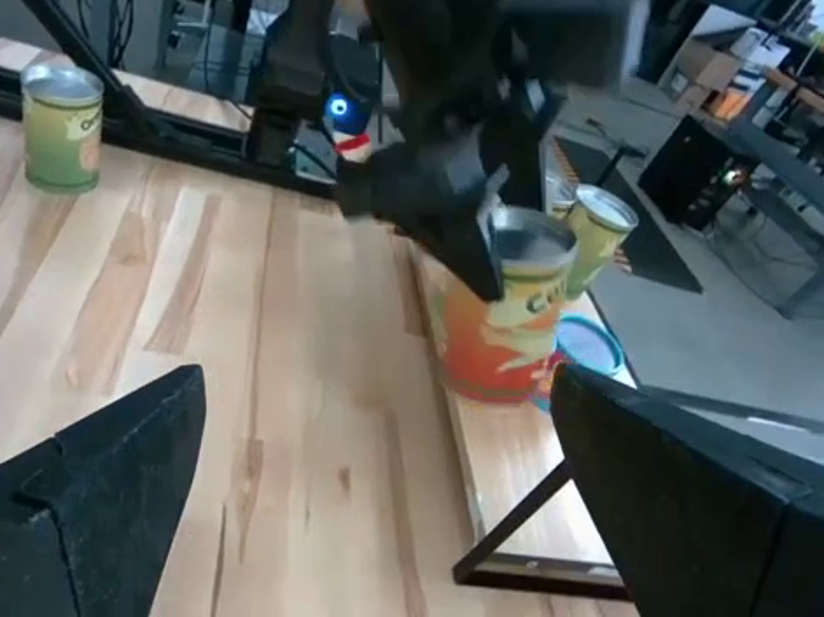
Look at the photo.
Operator: Looking at the picture, what's the actual width of the can at (60, 90), in mm? Digits only.
Robot: 64
Operator: How long is the can at (60, 90) in actual size, in mm? Digits only.
Robot: 114
